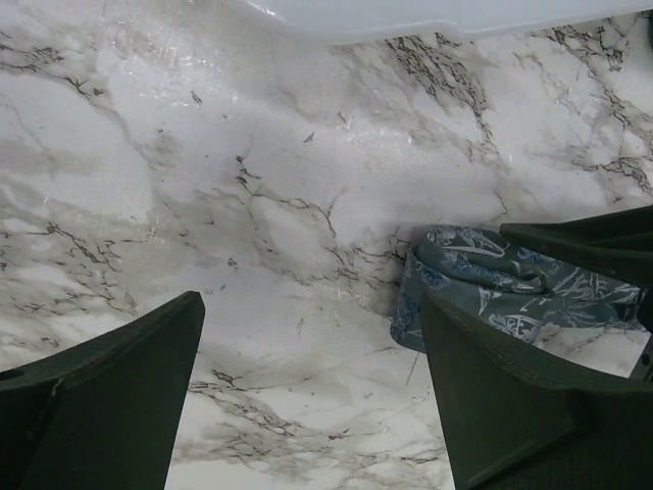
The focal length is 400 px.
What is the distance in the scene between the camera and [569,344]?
0.288 metres

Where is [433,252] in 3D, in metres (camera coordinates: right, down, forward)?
(0.054, 0.001, 0.208)

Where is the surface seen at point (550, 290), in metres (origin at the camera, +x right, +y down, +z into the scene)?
(0.113, 0.021, 0.203)

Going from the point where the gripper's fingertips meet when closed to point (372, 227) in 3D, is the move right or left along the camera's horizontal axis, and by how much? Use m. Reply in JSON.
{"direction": "right", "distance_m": 0.031}

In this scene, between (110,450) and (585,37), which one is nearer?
(110,450)

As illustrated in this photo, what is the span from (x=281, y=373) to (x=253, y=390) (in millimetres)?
19

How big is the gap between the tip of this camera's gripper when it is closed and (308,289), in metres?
0.077

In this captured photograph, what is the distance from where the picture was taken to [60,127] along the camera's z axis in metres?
0.174

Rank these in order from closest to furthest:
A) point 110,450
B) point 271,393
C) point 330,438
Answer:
1. point 110,450
2. point 271,393
3. point 330,438

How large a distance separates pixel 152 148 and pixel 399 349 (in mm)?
181

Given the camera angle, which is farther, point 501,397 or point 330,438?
point 330,438

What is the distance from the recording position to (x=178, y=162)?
190mm

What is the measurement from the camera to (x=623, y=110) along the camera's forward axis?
239 millimetres

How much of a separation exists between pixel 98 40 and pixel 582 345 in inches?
13.72

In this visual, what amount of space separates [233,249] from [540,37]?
0.200 metres

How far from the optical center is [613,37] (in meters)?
0.223

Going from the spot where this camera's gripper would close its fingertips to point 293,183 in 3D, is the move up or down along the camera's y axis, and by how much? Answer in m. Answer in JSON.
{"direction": "up", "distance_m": 0.053}

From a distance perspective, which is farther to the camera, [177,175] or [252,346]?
[252,346]

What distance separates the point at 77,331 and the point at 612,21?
333 mm

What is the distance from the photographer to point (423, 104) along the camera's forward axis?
0.687 ft

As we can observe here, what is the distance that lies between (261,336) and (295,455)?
9.2 centimetres

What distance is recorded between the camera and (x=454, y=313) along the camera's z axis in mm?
118

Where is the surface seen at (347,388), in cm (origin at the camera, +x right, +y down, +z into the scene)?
(1.1, 8.8, 25.3)

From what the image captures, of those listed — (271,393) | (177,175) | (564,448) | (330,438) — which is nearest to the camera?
(564,448)

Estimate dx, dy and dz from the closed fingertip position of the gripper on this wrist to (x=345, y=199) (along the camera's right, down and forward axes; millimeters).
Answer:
(15, -46, 66)

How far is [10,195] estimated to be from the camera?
0.177 meters

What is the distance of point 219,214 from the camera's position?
0.202 meters
